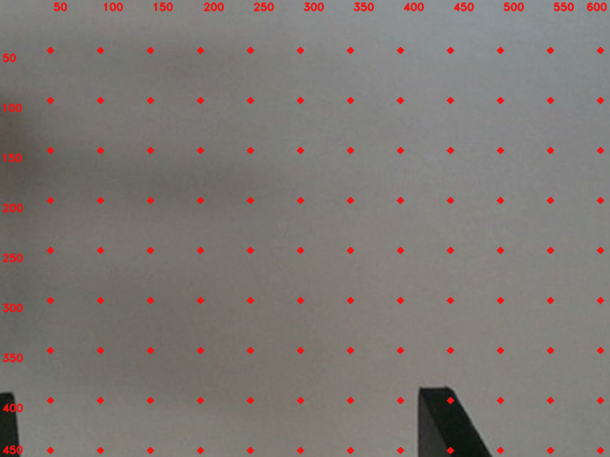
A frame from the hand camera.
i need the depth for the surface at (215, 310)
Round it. Roughly 58 cm.
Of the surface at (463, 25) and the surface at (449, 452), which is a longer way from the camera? The surface at (463, 25).
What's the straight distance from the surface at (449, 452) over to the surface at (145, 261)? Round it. approx 47 cm
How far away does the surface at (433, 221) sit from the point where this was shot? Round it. Roughly 55 cm.
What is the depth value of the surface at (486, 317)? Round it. I'd say 58 cm.
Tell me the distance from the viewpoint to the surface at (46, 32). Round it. 51 cm from the camera.
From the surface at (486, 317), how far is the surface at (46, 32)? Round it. 42 cm or so.
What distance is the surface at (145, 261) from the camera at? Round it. 57 cm from the camera.
